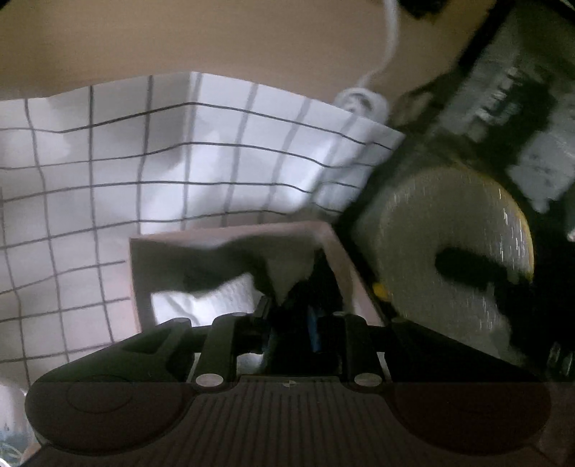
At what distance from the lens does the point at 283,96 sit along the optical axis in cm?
20.8

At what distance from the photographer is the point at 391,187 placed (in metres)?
0.275

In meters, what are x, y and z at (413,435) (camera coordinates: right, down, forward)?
(0.025, 0.040, 0.039)

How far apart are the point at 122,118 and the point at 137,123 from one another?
0.053 feet

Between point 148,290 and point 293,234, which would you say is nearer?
point 148,290

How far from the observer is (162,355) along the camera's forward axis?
0.214 feet

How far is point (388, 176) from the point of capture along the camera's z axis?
0.275 m

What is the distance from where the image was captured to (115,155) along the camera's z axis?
0.560 ft

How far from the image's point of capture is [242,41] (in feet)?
0.551

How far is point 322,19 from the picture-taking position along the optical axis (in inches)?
6.77

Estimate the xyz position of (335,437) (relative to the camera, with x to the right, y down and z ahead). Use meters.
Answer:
(0.009, 0.039, 0.041)

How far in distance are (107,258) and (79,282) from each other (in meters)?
0.037

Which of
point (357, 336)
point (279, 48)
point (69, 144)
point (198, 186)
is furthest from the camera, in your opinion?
point (198, 186)

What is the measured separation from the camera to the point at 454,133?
22.8cm

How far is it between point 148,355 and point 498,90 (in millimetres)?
360

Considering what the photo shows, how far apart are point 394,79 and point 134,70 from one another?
0.867 feet

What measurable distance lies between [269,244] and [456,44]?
1.093 ft

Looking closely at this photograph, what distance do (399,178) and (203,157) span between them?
7.88 inches

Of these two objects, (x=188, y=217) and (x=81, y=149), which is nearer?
(x=81, y=149)

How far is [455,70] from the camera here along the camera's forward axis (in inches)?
7.30

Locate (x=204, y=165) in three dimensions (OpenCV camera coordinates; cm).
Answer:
(-8.0, -6.8, 23.8)

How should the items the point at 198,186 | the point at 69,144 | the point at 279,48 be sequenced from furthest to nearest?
the point at 198,186
the point at 279,48
the point at 69,144
